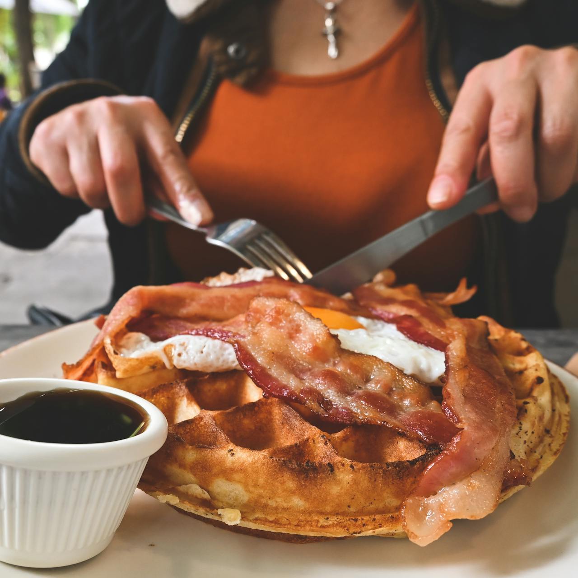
Identify the larger of the fried egg and the belgian waffle at <303, 449>.
belgian waffle

What's the 3D distance the metal fork at <243, 241> to the ribbed ramekin at <43, 479> (inches)? Roughly is fine.
7

Ranking the belgian waffle at <303, 449> and the ribbed ramekin at <43, 479> by distance from the camera, which comes out farther?
belgian waffle

